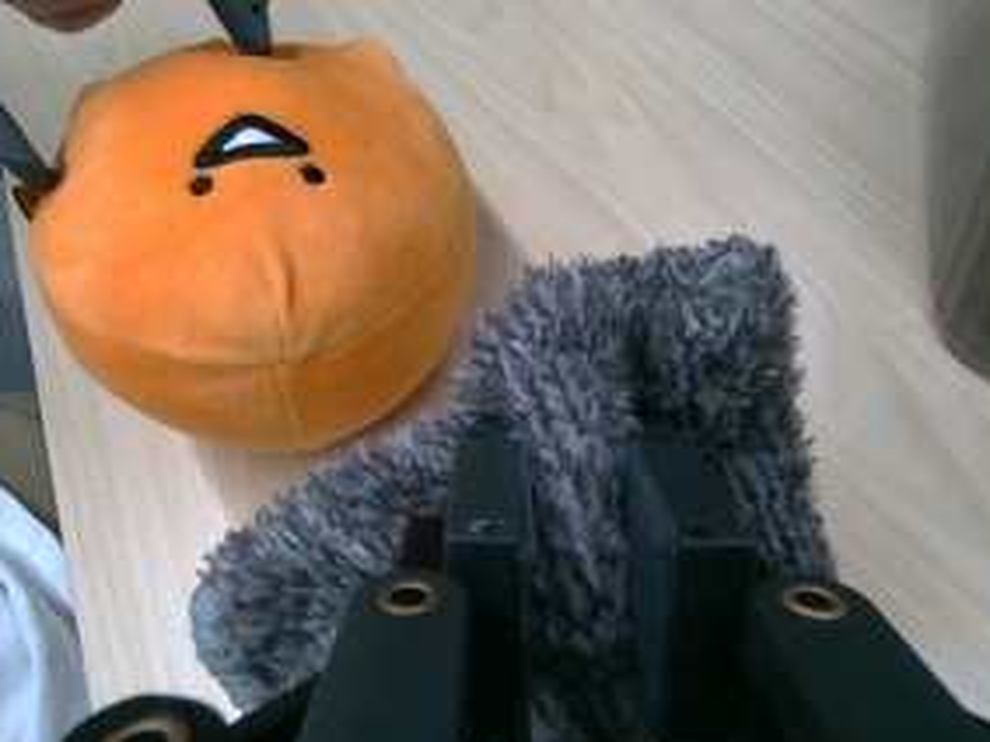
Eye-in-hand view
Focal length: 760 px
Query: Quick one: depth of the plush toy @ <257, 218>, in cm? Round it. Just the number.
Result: 18
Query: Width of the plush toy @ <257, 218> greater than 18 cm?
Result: no
